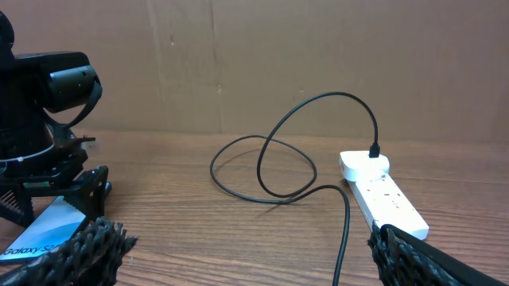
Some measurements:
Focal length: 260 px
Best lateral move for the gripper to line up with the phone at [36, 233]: left.
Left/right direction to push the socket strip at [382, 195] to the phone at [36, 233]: left.
